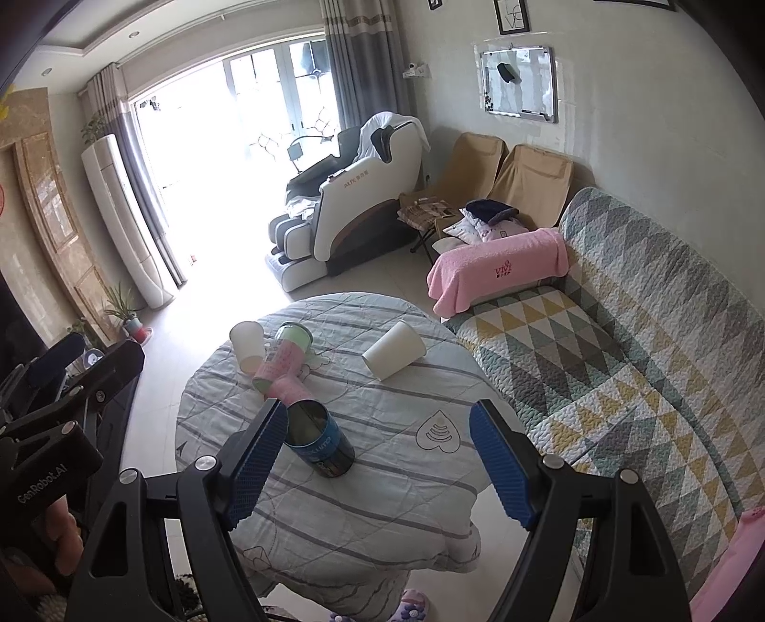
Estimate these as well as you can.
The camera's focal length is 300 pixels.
Which would need a smaller patch of clear table to be put down, the white paper cup seen at (399, 346) or the pink towel seen at (471, 273)? Answer in JSON. Answer: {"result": "the white paper cup"}
If the ratio of the length of the white paper cup seen at (399, 346) to the length of the pink towel seen at (471, 273) were reported as greater than 1, would that be an error? Answer in JSON. Answer: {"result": "yes"}
